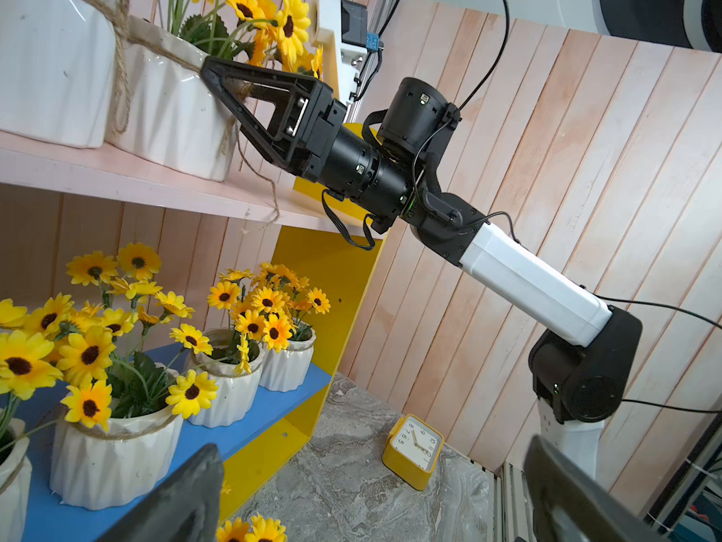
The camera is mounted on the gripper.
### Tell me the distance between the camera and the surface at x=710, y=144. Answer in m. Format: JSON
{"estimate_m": 0.571}

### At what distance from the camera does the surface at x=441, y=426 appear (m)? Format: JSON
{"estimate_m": 0.813}

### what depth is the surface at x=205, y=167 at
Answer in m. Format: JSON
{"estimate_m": 0.233}

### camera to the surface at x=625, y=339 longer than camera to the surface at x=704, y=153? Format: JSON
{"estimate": false}

